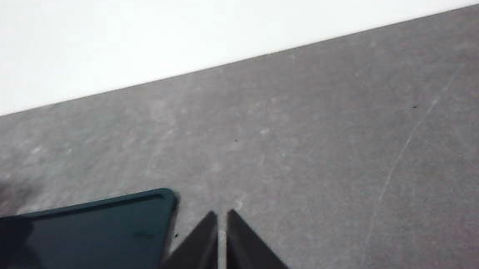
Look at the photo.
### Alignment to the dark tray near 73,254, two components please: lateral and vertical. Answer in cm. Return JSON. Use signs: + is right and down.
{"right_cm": -15.9, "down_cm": 19.8}

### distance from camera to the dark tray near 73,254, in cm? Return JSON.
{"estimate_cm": 40.8}

